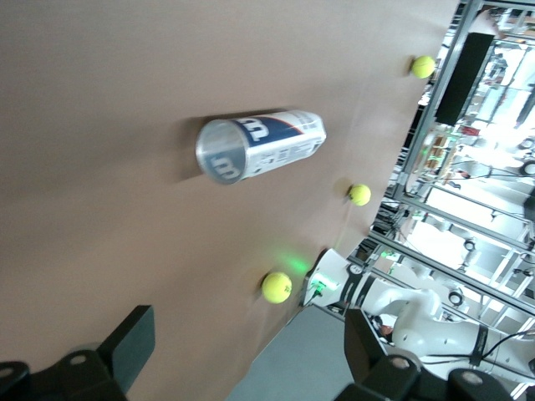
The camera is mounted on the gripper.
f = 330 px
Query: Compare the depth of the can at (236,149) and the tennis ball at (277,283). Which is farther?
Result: tennis ball
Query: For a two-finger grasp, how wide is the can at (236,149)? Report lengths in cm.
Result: 7.3
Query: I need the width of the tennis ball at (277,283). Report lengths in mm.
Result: 66
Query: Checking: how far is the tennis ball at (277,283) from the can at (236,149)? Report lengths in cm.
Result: 42.2
